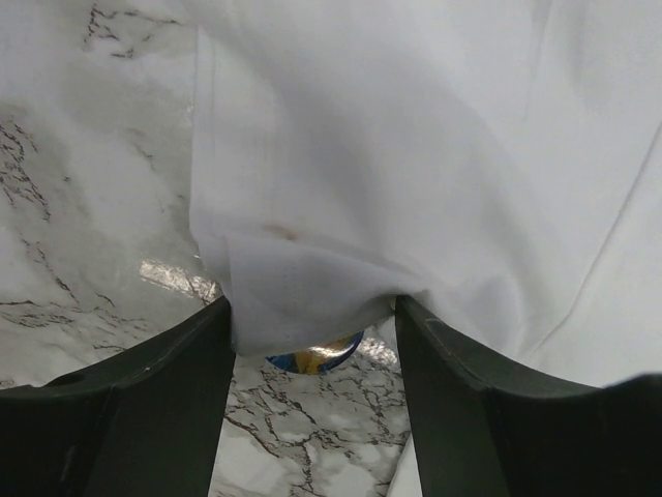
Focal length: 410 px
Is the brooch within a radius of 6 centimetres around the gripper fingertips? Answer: yes
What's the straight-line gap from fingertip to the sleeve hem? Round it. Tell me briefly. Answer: The separation between the fingertips and the sleeve hem measures 1 centimetre.
